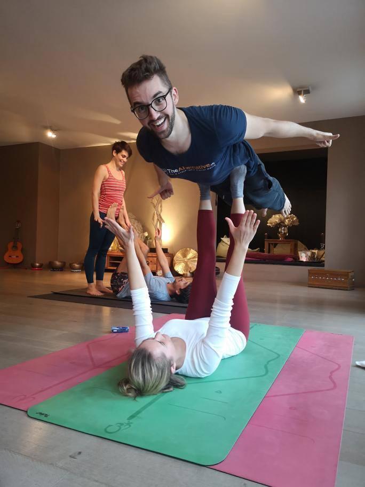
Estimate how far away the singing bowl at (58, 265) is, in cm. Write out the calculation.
Endpoints: (48, 265), (65, 265)
Physical span ~ 33.6 cm
Apparent span = 65 - 48 = 17 px
Focal length ~ 380 px
Depth = focal length * physical span / apparent span = 380 * 33.6 / 17 = 751.1 cm
